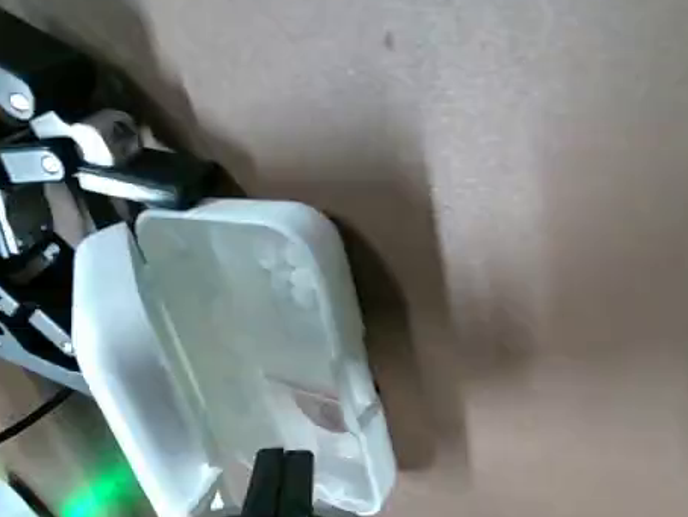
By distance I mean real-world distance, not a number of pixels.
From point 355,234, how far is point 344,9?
0.06 m

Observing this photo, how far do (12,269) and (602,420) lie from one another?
0.20 m

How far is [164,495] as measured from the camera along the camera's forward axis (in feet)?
0.55

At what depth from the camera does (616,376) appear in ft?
0.43

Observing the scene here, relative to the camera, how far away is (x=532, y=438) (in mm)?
157

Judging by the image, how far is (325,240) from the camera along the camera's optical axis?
0.494 ft

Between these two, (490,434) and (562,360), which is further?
(490,434)

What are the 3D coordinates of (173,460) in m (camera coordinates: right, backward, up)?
(-0.050, -0.167, -0.059)

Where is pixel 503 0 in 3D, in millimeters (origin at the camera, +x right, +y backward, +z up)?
(29, -108, 47)

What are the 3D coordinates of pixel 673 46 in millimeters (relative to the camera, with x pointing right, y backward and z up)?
(53, -96, 34)

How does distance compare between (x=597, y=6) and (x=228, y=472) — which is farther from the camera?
(x=228, y=472)

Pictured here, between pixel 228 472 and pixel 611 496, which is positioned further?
pixel 228 472

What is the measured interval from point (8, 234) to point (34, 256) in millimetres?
21

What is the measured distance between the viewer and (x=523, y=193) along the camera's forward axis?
124mm

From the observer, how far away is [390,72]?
0.422 feet

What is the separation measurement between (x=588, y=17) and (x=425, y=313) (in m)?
0.08

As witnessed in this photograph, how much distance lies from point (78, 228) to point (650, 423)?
0.648 feet

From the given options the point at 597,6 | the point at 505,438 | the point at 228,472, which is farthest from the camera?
the point at 228,472

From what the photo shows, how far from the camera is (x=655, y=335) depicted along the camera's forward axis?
4.81 inches

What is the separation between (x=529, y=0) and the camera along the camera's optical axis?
0.346 feet

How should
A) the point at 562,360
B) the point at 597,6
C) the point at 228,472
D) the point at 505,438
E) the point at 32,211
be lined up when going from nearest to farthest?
the point at 597,6 → the point at 562,360 → the point at 505,438 → the point at 32,211 → the point at 228,472

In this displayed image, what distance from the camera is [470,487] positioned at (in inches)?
7.19

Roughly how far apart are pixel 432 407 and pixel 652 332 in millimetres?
70
